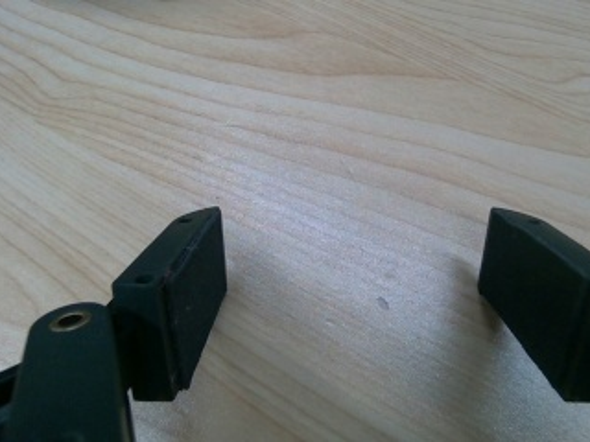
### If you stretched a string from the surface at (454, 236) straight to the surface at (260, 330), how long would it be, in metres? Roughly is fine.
0.06 m

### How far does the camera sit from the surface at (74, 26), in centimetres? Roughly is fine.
16 cm

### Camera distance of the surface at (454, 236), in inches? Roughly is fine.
4 in

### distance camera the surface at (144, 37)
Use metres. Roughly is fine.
0.16 m

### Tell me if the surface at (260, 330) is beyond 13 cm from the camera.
no

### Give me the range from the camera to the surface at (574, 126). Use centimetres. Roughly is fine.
12 cm

